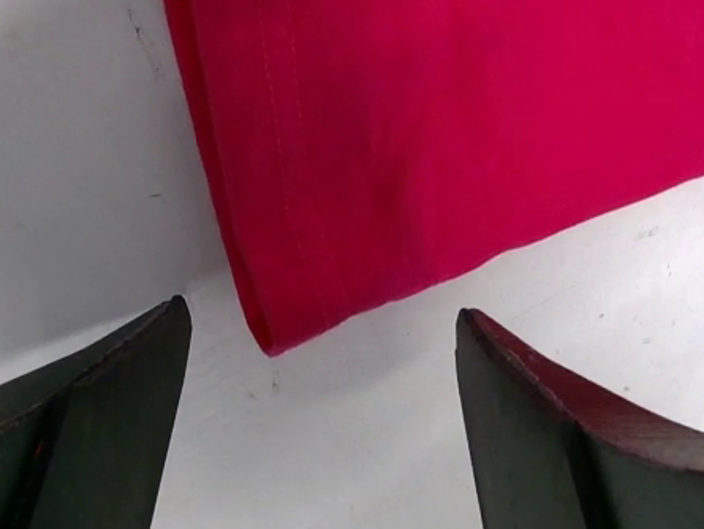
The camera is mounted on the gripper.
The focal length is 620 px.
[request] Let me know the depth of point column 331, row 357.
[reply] 19.0cm
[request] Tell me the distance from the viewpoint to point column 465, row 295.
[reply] 20.2cm
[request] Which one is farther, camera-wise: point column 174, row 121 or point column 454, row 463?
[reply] point column 454, row 463
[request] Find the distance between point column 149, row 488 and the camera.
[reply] 12.3cm
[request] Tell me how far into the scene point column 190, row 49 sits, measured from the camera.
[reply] 13.2cm
